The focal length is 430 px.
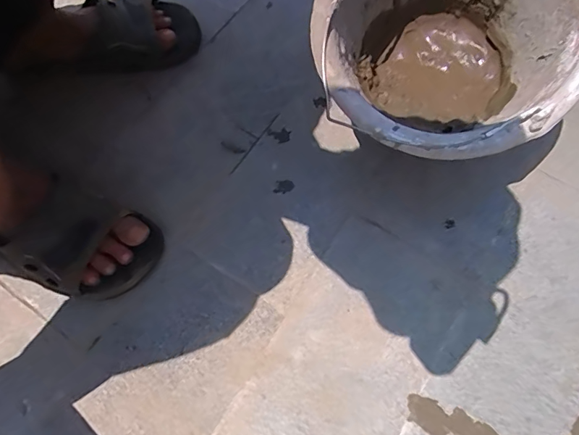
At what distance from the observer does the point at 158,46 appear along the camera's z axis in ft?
1.93

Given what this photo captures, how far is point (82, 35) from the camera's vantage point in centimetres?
56.0

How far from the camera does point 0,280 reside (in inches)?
20.22

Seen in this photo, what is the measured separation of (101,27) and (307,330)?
46.5 cm

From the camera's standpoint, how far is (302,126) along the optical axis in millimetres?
550

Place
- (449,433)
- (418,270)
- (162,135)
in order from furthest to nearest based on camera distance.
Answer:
(162,135)
(418,270)
(449,433)

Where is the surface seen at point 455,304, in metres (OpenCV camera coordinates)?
(0.180, 0.093, 0.463)

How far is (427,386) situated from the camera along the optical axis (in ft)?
1.44

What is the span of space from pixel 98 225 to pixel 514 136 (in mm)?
418

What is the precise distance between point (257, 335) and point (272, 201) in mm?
152

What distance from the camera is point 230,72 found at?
59.2 centimetres

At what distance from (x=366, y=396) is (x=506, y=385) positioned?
14.1 cm

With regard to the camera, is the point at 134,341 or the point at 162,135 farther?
the point at 162,135

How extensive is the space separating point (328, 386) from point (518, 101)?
350 mm

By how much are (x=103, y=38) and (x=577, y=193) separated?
2.048ft

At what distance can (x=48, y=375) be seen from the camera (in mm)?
474

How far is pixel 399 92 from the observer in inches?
20.03

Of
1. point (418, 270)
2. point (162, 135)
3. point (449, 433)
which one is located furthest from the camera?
point (162, 135)

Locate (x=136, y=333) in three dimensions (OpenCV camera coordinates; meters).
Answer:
(-0.160, 0.121, 0.483)

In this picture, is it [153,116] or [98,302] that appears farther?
[153,116]

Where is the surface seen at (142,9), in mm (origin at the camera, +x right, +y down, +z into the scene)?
(-200, -285, 586)

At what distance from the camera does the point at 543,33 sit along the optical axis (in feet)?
1.40

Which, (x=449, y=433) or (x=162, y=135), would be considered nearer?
(x=449, y=433)
